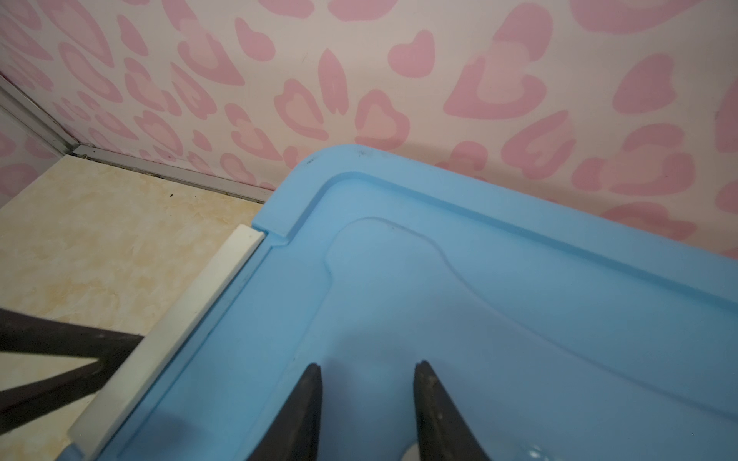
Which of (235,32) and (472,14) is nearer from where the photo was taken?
(472,14)

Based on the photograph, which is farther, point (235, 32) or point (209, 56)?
point (209, 56)

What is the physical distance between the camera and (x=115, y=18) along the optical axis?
260mm

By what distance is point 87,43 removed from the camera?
0.299 meters

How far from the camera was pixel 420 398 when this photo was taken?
0.085 meters

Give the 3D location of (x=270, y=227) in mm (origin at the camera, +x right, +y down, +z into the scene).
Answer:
(-47, -2, 128)

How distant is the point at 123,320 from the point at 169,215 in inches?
5.59

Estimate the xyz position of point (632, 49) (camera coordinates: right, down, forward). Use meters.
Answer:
(0.162, -0.104, 0.157)

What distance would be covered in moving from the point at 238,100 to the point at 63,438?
35.5 centimetres

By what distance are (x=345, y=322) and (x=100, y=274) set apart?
1.337 feet

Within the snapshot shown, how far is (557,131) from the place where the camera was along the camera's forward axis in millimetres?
207

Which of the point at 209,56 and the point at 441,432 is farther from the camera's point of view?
the point at 209,56

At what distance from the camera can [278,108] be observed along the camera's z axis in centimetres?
28.3

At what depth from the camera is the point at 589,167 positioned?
0.220 m

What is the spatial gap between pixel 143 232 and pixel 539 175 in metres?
0.495

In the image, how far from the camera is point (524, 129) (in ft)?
0.703

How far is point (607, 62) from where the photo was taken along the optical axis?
0.166 metres

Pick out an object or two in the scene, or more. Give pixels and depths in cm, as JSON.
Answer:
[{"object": "blue lid", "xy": [479, 319], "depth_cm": 10.4}]
